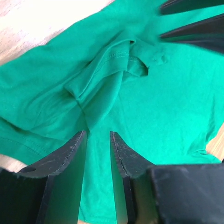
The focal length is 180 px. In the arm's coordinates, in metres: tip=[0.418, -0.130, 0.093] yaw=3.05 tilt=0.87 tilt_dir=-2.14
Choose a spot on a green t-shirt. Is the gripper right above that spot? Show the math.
Green t-shirt: at (173, 107)
Going straight down, the gripper lands at: (72, 121)
Gap right in the image ≈ 0.178 m
Gap up in the image ≈ 0.004 m
Image right, in the arm's axes = (cos(yaw), sin(yaw)) = (cos(3.05), sin(3.05)) = (-0.996, 0.091)
Image up, in the arm's axes = (-sin(yaw), cos(yaw)) = (-0.091, -0.996)
Move = gap right × image right + gap up × image up = 0.178 × (-0.996, 0.091) + 0.004 × (-0.091, -0.996) = (-0.178, 0.012) m
Goal = tip + move = (0.418, -0.130) + (-0.178, 0.012) = (0.240, -0.118) m
Distance to move = √((-0.178)² + 0.012²) = 0.178 m
Lined up (within 0.02 m)? 0.178 ≥ 0.02, so no
